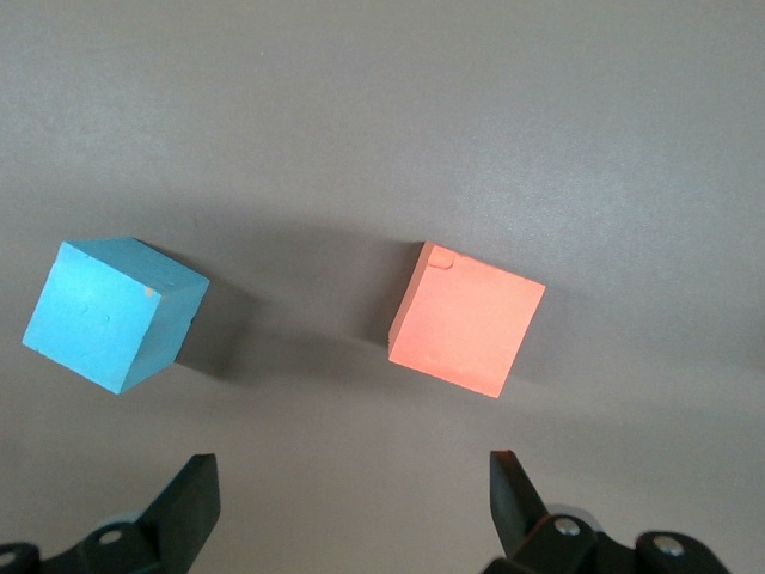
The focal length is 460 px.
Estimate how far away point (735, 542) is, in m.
0.298
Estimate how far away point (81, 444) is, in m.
0.312
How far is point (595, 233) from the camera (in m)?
0.275
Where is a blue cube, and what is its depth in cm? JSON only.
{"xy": [112, 312], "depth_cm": 23.6}
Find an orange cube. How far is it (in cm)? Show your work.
Location: (467, 322)
Edge pixels: (441, 378), (484, 263)
Apparent span = sqrt((484 - 441)^2 + (378 - 263)^2) = 123 px
Real span: about 6.1 cm
Distance = focal length * real span / apparent span = 460 * 6.1 / 123 = 22.8 cm
